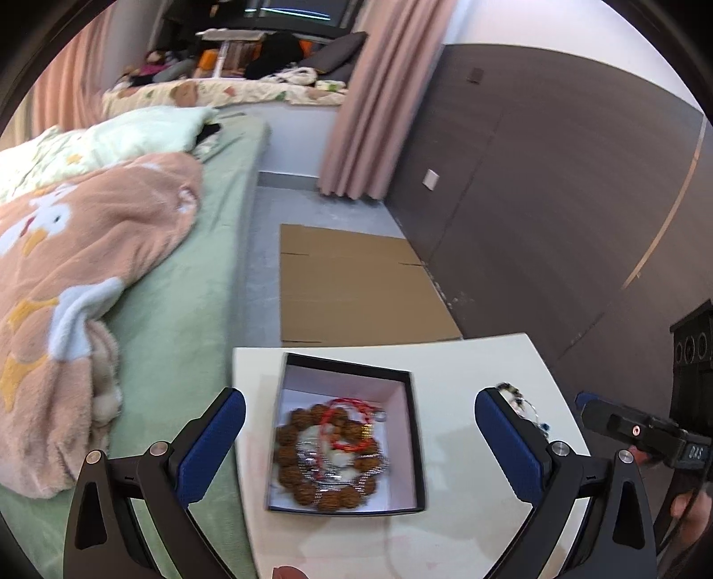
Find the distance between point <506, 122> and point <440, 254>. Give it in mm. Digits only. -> 666
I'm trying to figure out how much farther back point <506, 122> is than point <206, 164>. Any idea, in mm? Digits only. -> 213
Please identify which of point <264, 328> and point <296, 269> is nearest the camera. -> point <264, 328>
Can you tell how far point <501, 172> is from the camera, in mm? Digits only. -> 816
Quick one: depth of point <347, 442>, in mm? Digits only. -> 207
